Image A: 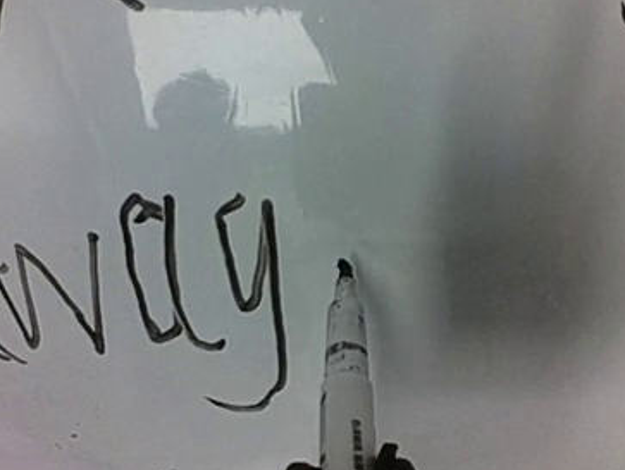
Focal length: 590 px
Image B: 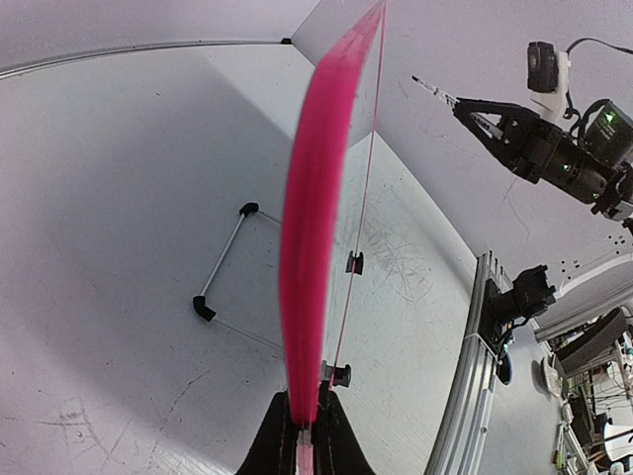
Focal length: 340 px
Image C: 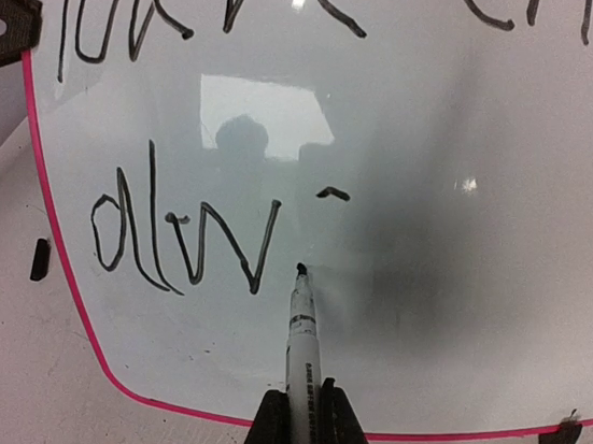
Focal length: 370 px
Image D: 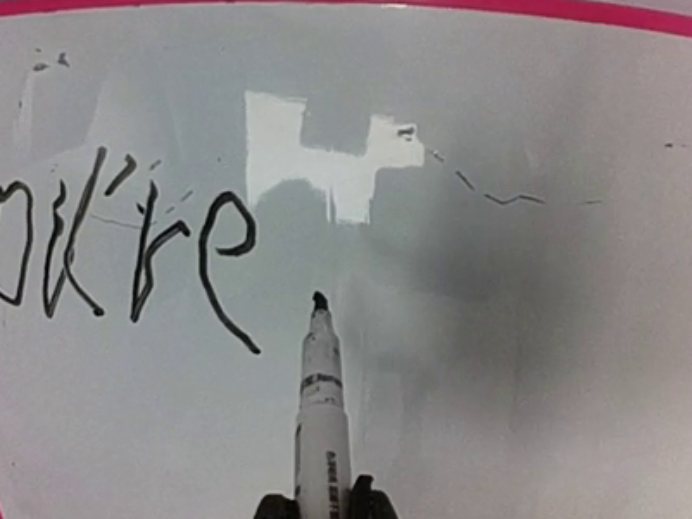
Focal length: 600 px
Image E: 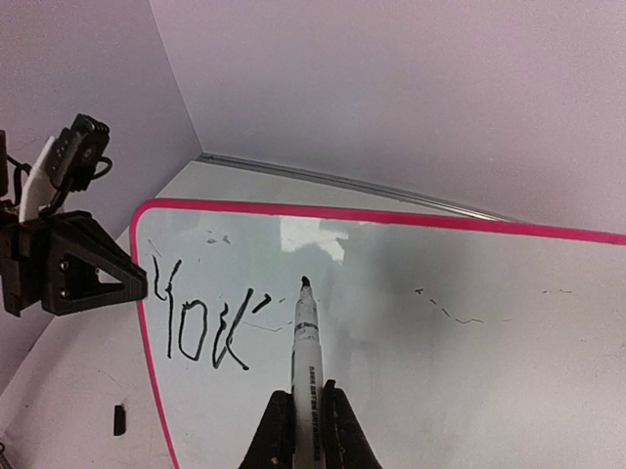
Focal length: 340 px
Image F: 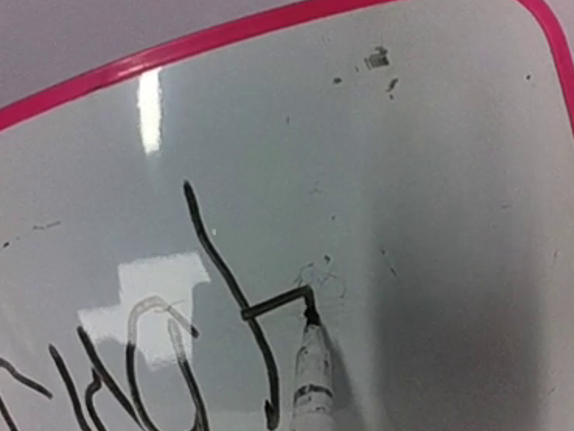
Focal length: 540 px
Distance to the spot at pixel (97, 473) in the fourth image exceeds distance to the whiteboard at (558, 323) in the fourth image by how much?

about 5.3 cm

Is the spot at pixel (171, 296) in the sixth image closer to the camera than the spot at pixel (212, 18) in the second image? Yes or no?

yes

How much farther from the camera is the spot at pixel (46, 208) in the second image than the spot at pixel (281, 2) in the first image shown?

11.9 cm

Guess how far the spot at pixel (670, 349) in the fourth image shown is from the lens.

about 16.1 cm

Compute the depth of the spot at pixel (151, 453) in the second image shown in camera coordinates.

about 20.2 cm

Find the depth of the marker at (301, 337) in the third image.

about 10.6 cm

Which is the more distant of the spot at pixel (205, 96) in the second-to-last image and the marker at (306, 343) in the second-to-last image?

the spot at pixel (205, 96) in the second-to-last image

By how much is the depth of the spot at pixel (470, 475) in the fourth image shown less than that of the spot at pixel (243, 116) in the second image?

29.8 cm

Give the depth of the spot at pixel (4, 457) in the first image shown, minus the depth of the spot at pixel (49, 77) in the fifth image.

-19.0 cm

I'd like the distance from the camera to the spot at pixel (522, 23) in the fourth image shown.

about 14.3 cm

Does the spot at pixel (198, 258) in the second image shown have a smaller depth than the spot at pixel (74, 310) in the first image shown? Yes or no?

no

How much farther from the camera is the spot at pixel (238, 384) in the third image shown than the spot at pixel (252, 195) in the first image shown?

2.7 cm

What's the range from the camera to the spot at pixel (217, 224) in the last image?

about 12.7 cm

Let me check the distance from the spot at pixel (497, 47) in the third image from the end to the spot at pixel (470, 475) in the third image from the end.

about 13.2 cm

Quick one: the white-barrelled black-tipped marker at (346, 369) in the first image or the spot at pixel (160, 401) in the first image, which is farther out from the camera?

the spot at pixel (160, 401) in the first image

